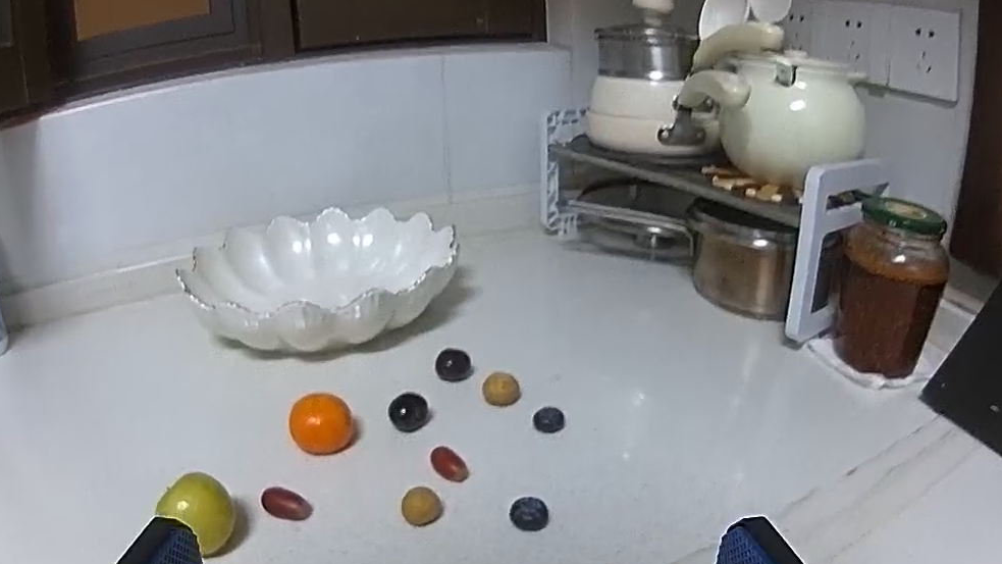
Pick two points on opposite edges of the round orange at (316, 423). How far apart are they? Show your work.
True size: about 4.6 cm
Edges: (288, 423), (354, 423)
Size in pixels = 354 - 288 = 66 px
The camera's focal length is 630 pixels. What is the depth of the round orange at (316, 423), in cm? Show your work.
Depth = focal length * true size / size in pixels = 630 * 4.6 / 66 = 43.9 cm
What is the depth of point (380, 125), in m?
0.751
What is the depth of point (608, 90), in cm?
67.0
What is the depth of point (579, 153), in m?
0.718
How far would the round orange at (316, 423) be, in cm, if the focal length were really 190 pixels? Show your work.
Depth = focal length * true size / size in pixels = 190 * 4.6 / 66 = 13.2 cm
